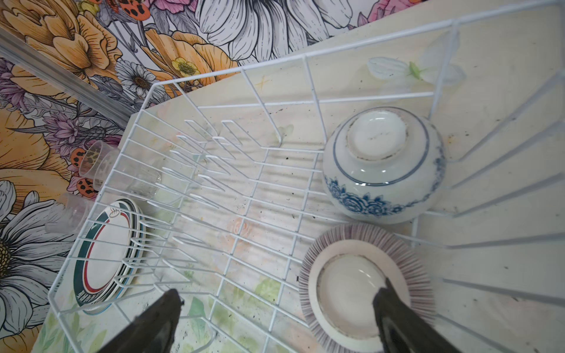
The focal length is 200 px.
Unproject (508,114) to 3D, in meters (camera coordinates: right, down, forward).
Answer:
(0.229, -0.067, 0.196)

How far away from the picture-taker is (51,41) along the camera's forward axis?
466 mm

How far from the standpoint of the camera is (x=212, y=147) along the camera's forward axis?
15.71 inches

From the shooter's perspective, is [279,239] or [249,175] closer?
[279,239]

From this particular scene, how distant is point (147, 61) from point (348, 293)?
611 millimetres

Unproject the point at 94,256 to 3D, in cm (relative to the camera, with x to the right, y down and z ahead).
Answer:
(-38.5, 13.6, 41.6)

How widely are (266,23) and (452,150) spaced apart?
1.160ft

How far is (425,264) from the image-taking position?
7.31 inches

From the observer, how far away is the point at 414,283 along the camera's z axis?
0.474 ft

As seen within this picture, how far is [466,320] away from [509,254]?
2.49 inches

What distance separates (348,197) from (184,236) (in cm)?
29.4

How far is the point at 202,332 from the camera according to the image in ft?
0.889

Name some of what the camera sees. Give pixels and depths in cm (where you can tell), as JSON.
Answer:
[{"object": "grey-striped bowl", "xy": [345, 290], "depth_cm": 13.7}, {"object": "white wire dish rack", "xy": [305, 55]}, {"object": "blue-patterned bowl", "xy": [382, 171], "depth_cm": 15.7}]

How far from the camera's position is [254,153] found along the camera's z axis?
338 mm

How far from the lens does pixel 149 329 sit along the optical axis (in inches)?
2.78

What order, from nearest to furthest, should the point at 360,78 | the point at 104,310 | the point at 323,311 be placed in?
the point at 323,311 < the point at 360,78 < the point at 104,310

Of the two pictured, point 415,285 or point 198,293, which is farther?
point 198,293

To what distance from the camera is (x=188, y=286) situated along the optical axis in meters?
0.308
